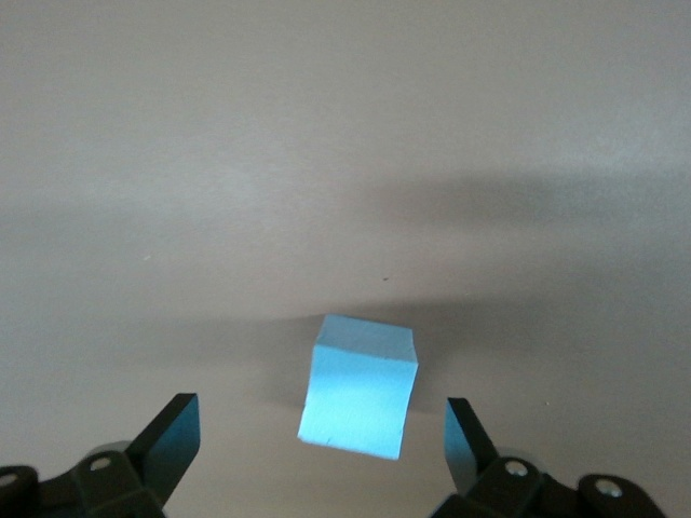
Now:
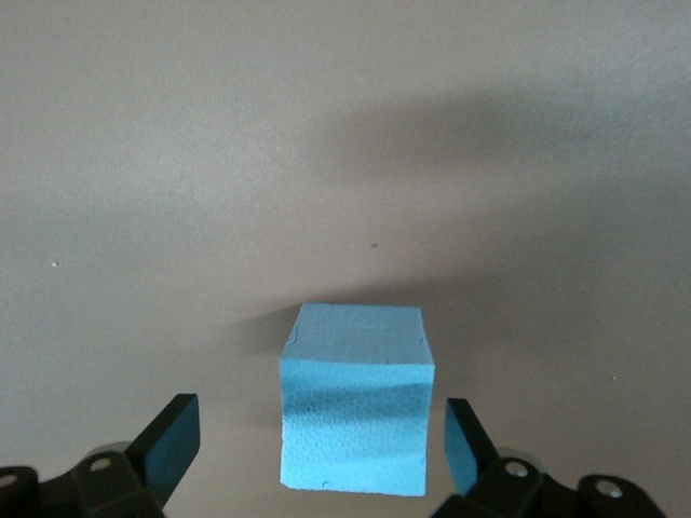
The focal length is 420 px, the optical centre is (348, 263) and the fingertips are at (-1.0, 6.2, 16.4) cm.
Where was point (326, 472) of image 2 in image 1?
[332, 431]
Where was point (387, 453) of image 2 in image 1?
[376, 422]
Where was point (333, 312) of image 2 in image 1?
[349, 322]
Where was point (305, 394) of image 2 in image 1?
[327, 372]
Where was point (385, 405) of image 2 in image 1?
[381, 386]
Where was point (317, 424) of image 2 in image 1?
[332, 395]
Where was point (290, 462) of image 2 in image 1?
[308, 421]
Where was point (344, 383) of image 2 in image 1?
[356, 367]
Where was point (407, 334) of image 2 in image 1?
[402, 342]
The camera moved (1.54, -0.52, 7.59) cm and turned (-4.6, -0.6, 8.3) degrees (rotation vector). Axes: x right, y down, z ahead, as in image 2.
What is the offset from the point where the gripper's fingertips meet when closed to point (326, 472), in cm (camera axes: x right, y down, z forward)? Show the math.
Same point in image 1: (332, 431)
Lens distortion: small
Without the rotation = (332, 431) rotated by (4.6, 0.6, -8.3) degrees = (358, 393)
Parallax in y = 393 - 472 = -79 px
Pixels from centre = 393 - 263 = 130 px
Depth = (focal length * move down - pixels from centre * move ahead) / parallax = (420 * (-0.52) - 130 * 7.59) / (-79) = (-218.4 - 986.7) / (-79) = -1205.1 / (-79) = 15.3 cm
Right of the camera = (x - centre x) * depth / focal length = (326 - 348) * 15.3 / 420 = -0.8 cm
Down from the camera = (y - centre y) * depth / focal length = (472 - 263) * 15.3 / 420 = 7.6 cm
From the fingertips = (right, down, depth) - fingertips = (-0.8, 7.6, 15.3) - (-1.0, 6.2, 16.4) = (0.2, 1.4, -1.1) cm
Between the fingers? maybe
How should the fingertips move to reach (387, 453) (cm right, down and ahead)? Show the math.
Same point in image 1: (376, 422)
Lens distortion: small
Without the rotation = (376, 422) rotated by (4.6, 0.6, -8.3) degrees = (399, 379)
Parallax in y = 379 - 453 = -74 px
Pixels from centre = 379 - 263 = 116 px
Depth = (focal length * move down - pixels from centre * move ahead) / parallax = (420 * (-0.52) - 116 * 7.59) / (-74) = (-218.4 - 880.44) / (-74) = -1098.84 / (-74) = 14.8 cm
Right of the camera = (x - centre x) * depth / focal length = (387 - 348) * 14.8 / 420 = 1.4 cm
Down from the camera = (y - centre y) * depth / focal length = (453 - 263) * 14.8 / 420 = 6.7 cm
From the fingertips = (right, down, depth) - fingertips = (1.4, 6.7, 14.8) - (-1.0, 6.2, 16.4) = (2.4, 0.5, -1.6) cm
Between the fingers? maybe
